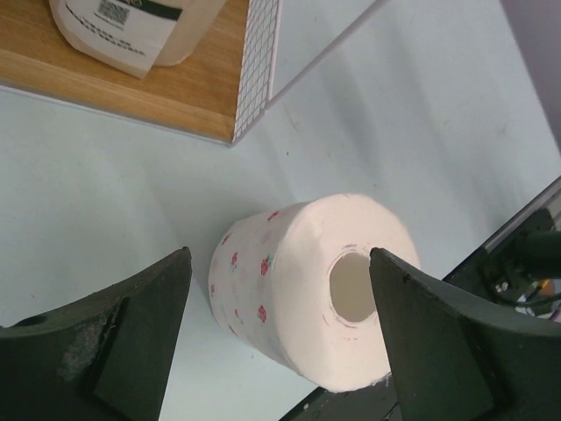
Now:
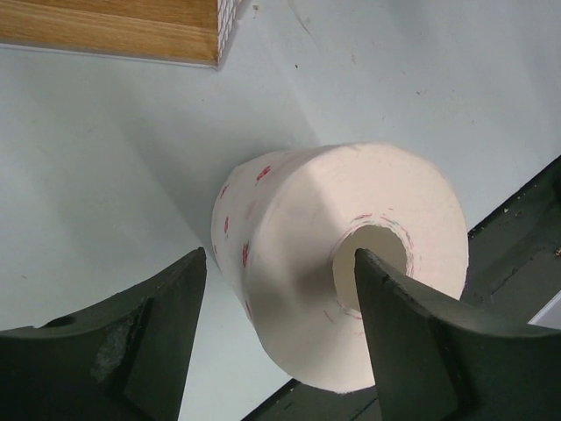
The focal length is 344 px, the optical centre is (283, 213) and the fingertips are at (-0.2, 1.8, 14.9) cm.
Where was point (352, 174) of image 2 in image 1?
[344, 214]
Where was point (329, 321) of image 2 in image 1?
[326, 324]
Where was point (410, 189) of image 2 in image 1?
[382, 231]
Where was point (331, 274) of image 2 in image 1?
[328, 287]
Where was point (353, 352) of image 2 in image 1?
[343, 354]
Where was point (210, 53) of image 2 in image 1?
[228, 133]
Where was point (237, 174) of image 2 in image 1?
[239, 225]
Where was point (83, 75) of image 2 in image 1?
[127, 135]
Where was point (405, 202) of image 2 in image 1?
[378, 240]
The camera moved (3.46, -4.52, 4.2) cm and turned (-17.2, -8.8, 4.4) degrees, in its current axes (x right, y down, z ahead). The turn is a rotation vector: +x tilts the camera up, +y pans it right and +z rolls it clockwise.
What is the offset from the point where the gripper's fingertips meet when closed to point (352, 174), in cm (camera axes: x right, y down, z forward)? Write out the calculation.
Same point in image 1: (344, 214)
Lens distortion: small
With the camera's turn undone = (344, 214) rotated by (17.2, 8.8, -4.4) degrees = (401, 98)
Parallax in y = 98 − 174 = -76 px
Pixels from centre = 98 − 213 = -115 px
Depth = (focal length × move down − pixels from centre × move ahead) / parallax = (344 × (-4.52) − (-115) × 4.2) / (-76) = (-1554.88 − (-483)) / (-76) = -1071.88 / (-76) = 14.1 cm
Right of the camera = (x − centre x) × depth / focal length = (352 − 283) × 14.1 / 344 = 2.8 cm
Down from the camera = (y − centre y) × depth / focal length = (174 − 213) × 14.1 / 344 = -1.6 cm
From the fingertips = (right, down, depth) − fingertips = (2.8, -1.6, 14.1) − (-0.2, 1.8, 14.9) = (3.0, -3.4, -0.8) cm
Between the fingers? no
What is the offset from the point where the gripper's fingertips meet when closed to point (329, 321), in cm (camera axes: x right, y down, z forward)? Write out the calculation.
Same point in image 1: (326, 324)
Lens distortion: small
With the camera's turn undone = (326, 324) rotated by (17.2, 8.8, -4.4) degrees = (382, 213)
Parallax in y = 213 − 321 = -108 px
Pixels from centre = 213 − 213 = 0 px
Depth = (focal length × move down − pixels from centre × move ahead) / parallax = (344 × (-4.52) − 0 × 4.2) / (-108) = (-1554.88 − 0) / (-108) = -1554.88 / (-108) = 14.4 cm
Right of the camera = (x − centre x) × depth / focal length = (329 − 283) × 14.4 / 344 = 1.9 cm
Down from the camera = (y − centre y) × depth / focal length = (321 − 213) × 14.4 / 344 = 4.5 cm
From the fingertips = (right, down, depth) − fingertips = (1.9, 4.5, 14.4) − (-0.2, 1.8, 14.9) = (2.1, 2.7, -0.5) cm
Between the fingers? maybe
